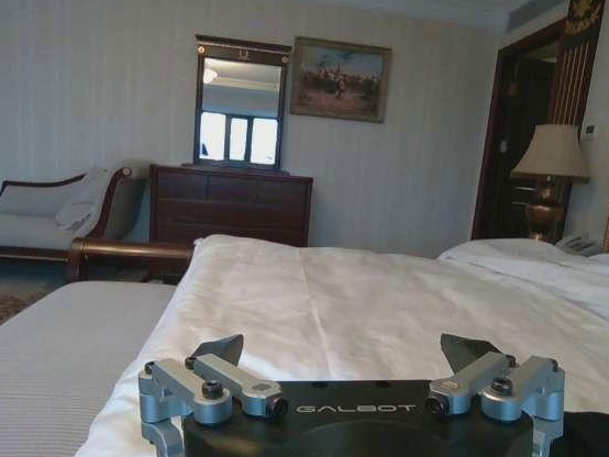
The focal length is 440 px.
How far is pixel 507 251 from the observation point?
5.442 feet

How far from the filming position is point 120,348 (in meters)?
1.05

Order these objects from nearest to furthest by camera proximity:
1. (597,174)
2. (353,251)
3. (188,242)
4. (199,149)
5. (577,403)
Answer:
1. (577,403)
2. (353,251)
3. (597,174)
4. (188,242)
5. (199,149)

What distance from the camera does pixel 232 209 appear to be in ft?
10.39

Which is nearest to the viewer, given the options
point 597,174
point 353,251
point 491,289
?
point 491,289

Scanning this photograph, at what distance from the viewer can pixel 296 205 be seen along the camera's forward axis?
321.5 cm

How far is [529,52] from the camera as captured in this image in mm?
3370

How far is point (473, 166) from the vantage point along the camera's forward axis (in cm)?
382.9

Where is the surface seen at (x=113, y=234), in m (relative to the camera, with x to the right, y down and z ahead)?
(-1.338, 0.045, 3.089)

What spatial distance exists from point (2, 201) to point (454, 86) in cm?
373.5

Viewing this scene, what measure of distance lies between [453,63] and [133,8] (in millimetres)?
2598

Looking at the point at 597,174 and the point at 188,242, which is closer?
the point at 597,174

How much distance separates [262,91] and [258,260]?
2466mm

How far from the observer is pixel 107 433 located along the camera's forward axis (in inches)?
18.47

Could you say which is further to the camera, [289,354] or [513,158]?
[513,158]

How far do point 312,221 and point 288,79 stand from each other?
117.3 centimetres

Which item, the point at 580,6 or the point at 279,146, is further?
the point at 279,146

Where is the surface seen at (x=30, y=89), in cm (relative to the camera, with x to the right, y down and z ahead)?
(-207.4, -105.1, 337.4)

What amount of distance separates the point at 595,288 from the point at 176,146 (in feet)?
10.21

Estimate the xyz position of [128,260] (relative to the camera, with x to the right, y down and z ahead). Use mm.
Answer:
(-672, 125, 1673)

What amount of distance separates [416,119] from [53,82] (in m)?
2.89

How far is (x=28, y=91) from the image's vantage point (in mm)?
3373

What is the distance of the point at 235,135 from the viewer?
3.53 metres
